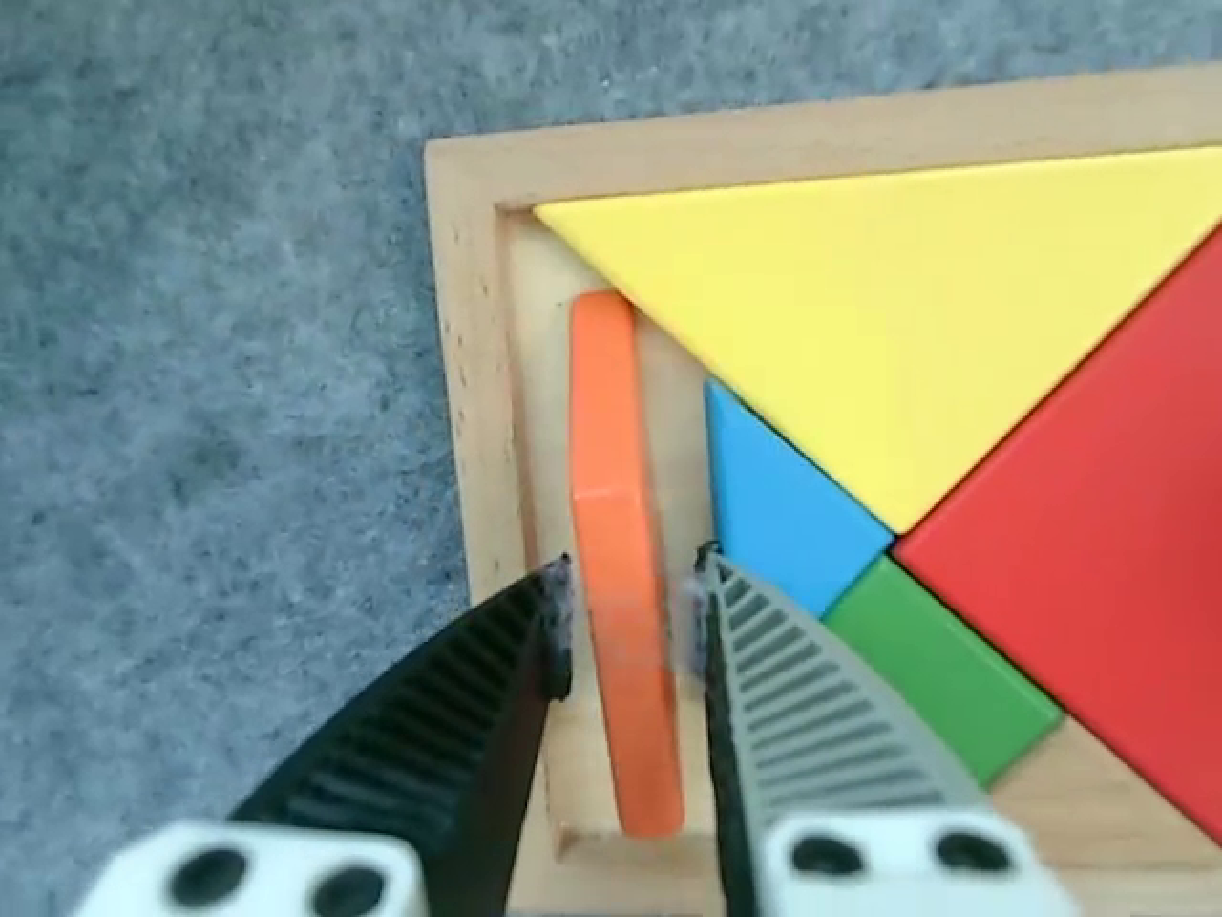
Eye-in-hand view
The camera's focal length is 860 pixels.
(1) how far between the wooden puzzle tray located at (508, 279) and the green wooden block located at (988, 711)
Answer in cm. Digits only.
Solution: 9.4
